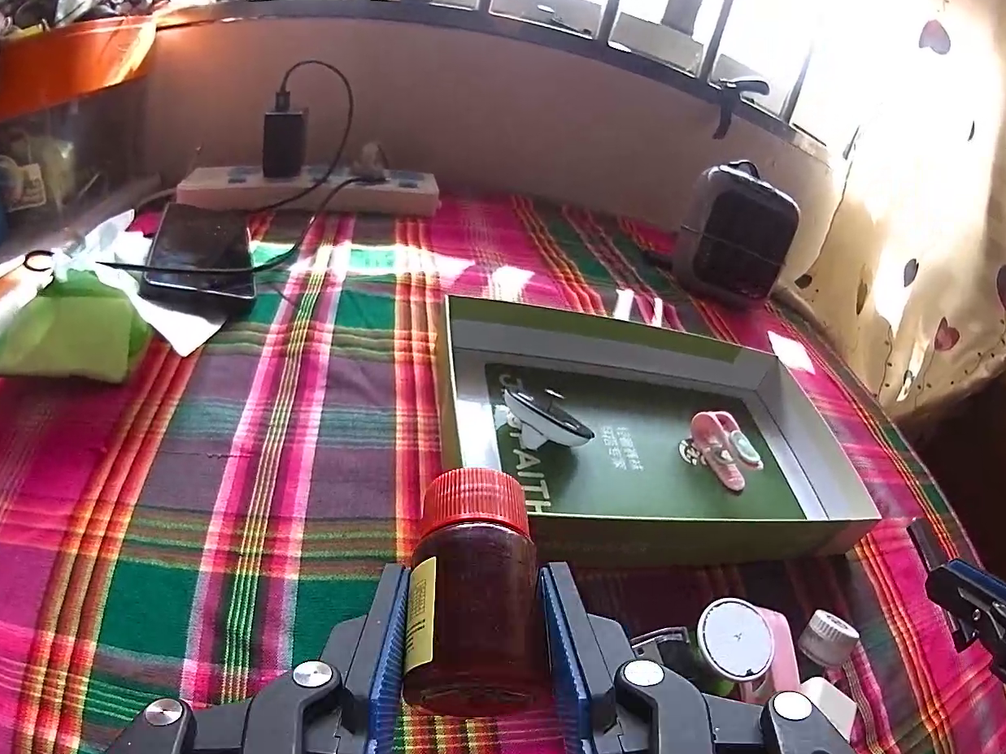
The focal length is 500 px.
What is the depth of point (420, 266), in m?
0.354
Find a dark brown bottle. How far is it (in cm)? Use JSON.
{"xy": [476, 612], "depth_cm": 9.6}
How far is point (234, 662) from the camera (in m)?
0.146
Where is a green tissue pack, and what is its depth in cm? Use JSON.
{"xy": [66, 331], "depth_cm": 18.7}
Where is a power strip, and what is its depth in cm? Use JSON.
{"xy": [310, 189], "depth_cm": 39.6}
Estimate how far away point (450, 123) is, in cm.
48.7
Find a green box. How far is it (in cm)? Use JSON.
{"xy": [651, 340], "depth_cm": 29.5}
